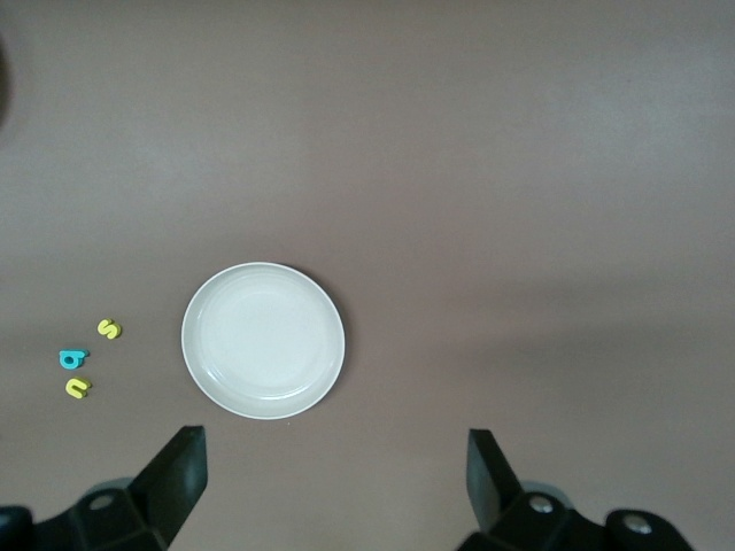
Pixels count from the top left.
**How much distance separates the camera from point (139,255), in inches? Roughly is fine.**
It's 21in away.

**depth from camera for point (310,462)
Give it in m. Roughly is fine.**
I'd say 0.59m.

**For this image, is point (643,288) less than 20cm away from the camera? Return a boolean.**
False

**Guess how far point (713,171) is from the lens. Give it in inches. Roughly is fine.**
20in, roughly.

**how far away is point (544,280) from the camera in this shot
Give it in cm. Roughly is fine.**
I'd say 54cm.

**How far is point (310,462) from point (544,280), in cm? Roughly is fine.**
It's about 38cm.

